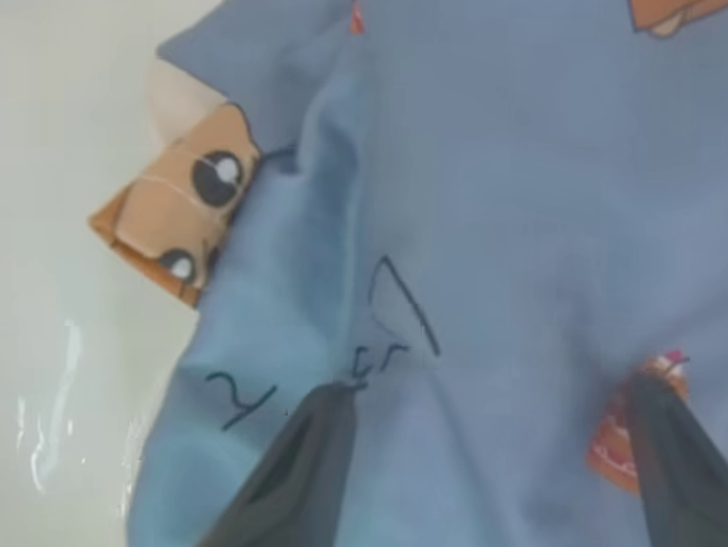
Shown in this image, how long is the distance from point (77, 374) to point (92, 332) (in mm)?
11

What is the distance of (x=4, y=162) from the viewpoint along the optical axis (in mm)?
177

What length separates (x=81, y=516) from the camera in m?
0.193

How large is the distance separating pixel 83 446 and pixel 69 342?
0.027 meters

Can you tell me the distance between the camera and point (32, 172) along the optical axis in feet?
0.586

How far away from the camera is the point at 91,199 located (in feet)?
0.588

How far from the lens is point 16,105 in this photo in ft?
0.567

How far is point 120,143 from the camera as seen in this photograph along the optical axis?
0.178 metres

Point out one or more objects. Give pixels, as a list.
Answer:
- clothes (594, 165)

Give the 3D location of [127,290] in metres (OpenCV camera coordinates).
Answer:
(-0.057, 0.004, 0.185)

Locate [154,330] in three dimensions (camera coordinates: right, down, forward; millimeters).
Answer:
(-52, 15, 187)

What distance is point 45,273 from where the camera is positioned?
0.184m

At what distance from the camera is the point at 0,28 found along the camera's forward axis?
0.164 m
